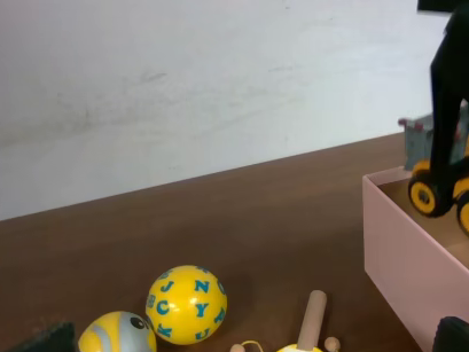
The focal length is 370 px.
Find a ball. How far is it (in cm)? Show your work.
Position in the image: (186, 298)
Edges: (151, 323), (222, 285)
Size in pixels = sqrt((222 - 151)**2 + (323 - 285)**2) = 81 px
Physical size ~ 6.2 cm
Distance from the camera = focal length * physical size / size in pixels = 370 * 6.2 / 81 = 28.3 cm
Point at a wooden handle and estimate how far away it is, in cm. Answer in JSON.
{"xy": [317, 304], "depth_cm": 31.2}
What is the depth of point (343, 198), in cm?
48.7
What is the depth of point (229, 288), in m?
0.37
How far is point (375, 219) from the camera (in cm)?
30.6
